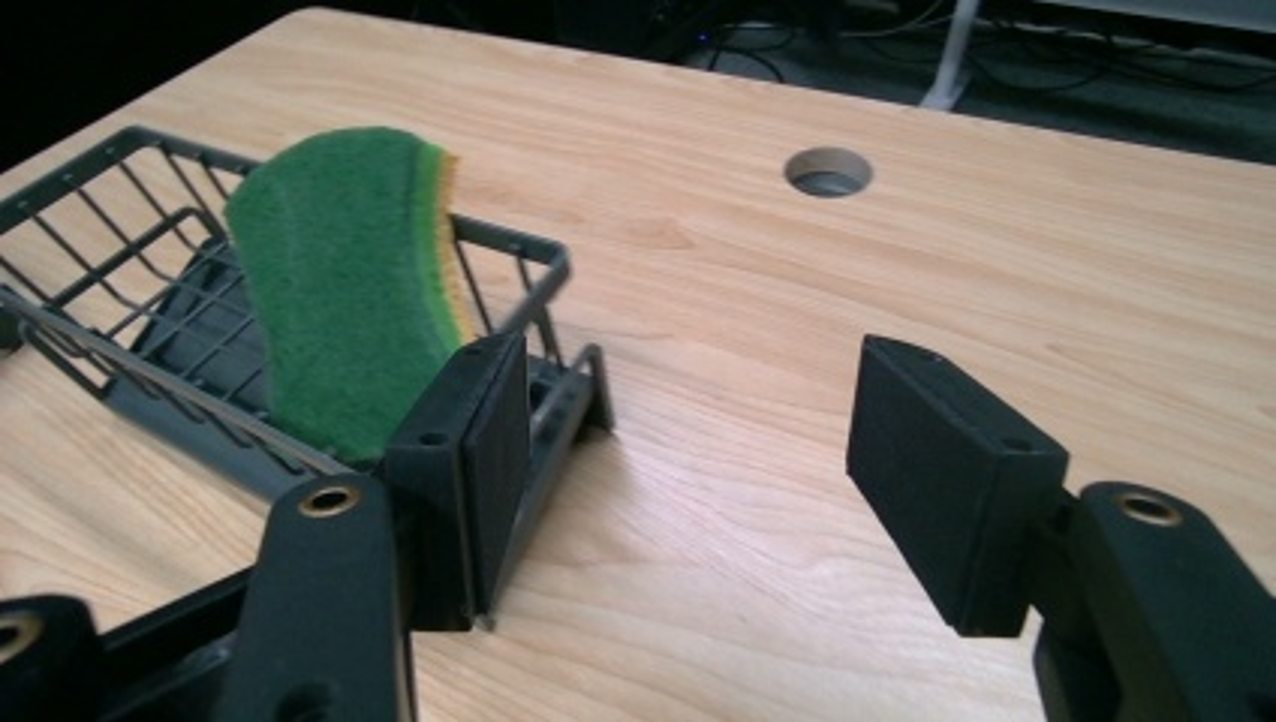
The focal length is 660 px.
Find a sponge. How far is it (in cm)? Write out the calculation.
Location: (338, 221)
Edges: (258, 317), (454, 273)
Size in pixels = sqrt((454 - 258)**2 + (317 - 273)**2) = 201 px
True size ~ 6.4 cm
Depth = focal length * true size / size in pixels = 660 * 6.4 / 201 = 21.0 cm
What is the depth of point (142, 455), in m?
0.296
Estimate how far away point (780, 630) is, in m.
0.222
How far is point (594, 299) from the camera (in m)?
0.331
